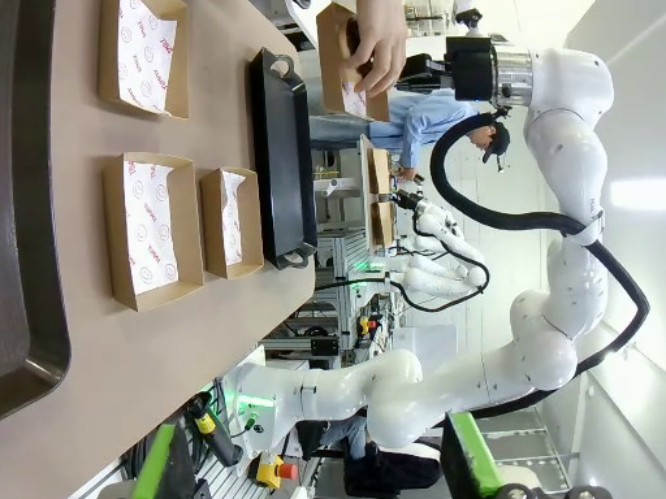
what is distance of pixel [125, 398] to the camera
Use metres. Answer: about 0.401 m
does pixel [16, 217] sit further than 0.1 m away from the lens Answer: yes
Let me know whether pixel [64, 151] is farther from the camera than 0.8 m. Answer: no
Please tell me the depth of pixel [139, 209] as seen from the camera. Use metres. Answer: about 0.449 m
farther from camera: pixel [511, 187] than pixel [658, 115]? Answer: yes
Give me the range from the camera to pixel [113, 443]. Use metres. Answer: about 0.374 m
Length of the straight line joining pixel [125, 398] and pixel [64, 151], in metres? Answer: about 0.232 m
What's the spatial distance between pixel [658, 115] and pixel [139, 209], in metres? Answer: about 3.047 m
